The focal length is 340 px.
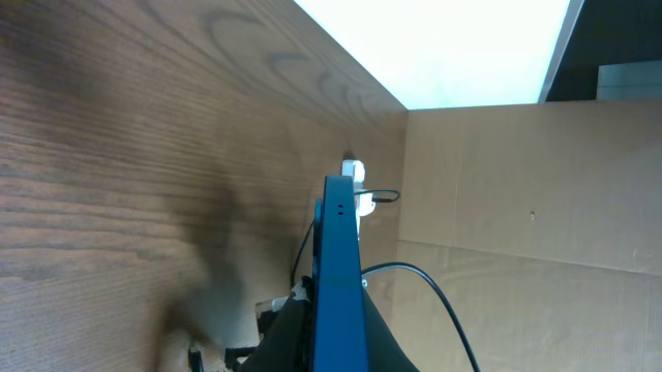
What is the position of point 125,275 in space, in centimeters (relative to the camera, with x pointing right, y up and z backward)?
(-18.3, -7.8, -29.2)

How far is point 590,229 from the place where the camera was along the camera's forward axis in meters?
0.807

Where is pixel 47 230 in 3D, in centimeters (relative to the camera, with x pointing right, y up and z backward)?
(-20.6, -3.2, -23.9)

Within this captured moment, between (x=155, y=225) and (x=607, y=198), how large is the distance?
0.949 metres

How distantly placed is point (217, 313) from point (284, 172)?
8.28 inches

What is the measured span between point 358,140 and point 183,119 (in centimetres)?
44.9

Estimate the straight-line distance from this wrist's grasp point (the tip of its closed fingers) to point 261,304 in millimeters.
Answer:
257

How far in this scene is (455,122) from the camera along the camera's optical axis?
98.8 centimetres

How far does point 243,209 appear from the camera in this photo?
422 millimetres

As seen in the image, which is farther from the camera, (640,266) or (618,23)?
(640,266)

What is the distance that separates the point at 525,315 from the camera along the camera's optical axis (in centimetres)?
86.2

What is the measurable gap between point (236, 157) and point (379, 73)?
19.22 inches

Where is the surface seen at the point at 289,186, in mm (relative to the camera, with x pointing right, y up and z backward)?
(-67, 0, -508)

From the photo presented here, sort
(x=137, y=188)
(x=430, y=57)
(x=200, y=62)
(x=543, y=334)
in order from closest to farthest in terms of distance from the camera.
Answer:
(x=137, y=188) → (x=200, y=62) → (x=430, y=57) → (x=543, y=334)

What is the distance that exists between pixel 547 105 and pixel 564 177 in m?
0.190

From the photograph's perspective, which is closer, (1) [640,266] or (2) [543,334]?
(1) [640,266]

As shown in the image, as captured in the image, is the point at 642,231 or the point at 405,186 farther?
the point at 405,186

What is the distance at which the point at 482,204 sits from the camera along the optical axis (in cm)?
93.2

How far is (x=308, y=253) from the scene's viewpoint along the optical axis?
57.6cm

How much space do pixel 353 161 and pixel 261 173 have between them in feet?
0.829

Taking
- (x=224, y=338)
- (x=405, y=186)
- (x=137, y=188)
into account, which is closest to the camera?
(x=137, y=188)

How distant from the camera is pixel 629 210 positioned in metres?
0.770

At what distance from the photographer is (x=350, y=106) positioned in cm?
68.5

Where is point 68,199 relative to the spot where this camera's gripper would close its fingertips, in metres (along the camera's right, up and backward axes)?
(-0.198, 0.023, -0.155)

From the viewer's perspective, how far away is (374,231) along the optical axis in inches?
34.06

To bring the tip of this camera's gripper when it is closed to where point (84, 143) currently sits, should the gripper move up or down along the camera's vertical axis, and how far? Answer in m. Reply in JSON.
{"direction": "up", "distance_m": 0.067}

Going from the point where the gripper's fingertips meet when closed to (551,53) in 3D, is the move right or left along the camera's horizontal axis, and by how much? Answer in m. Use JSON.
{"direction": "right", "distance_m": 0.391}
